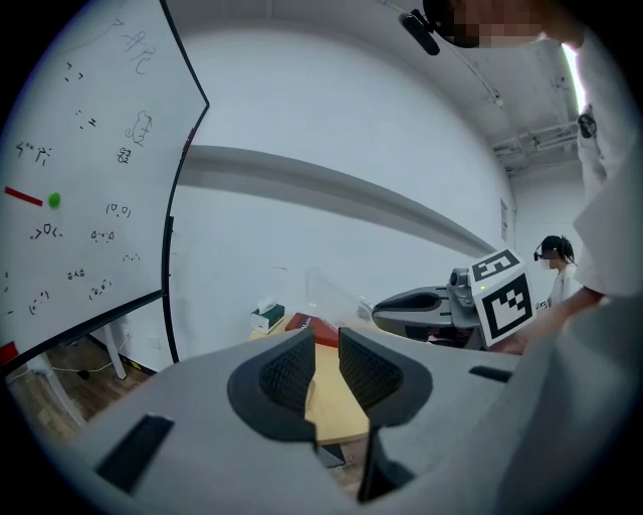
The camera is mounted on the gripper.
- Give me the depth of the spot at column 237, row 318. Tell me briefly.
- The camera is separated from the spot at column 237, row 318 by 0.706 m.
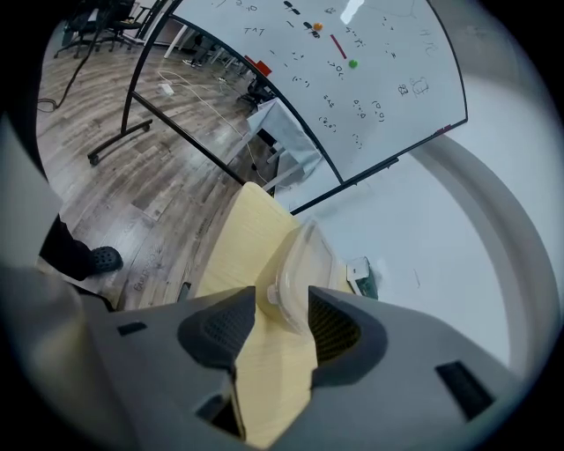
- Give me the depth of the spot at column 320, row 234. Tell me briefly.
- The camera is separated from the spot at column 320, row 234 by 0.225 m.
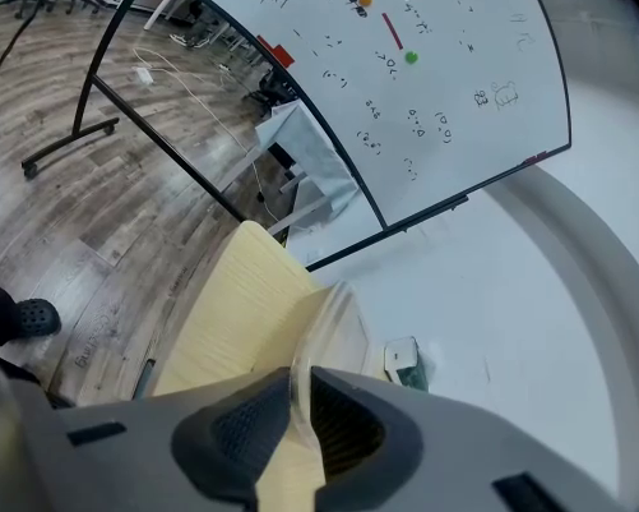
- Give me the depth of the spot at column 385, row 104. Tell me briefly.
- The camera is separated from the spot at column 385, row 104 by 0.440 m.
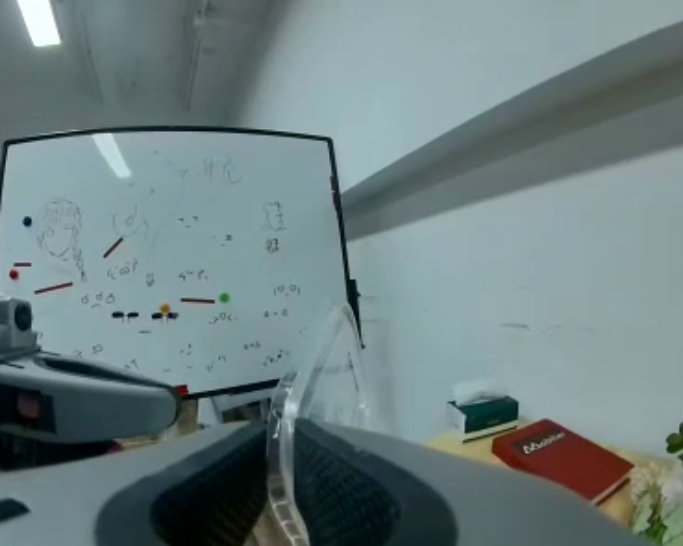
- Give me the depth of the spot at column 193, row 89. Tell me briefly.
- The camera is separated from the spot at column 193, row 89 by 2.136 m.
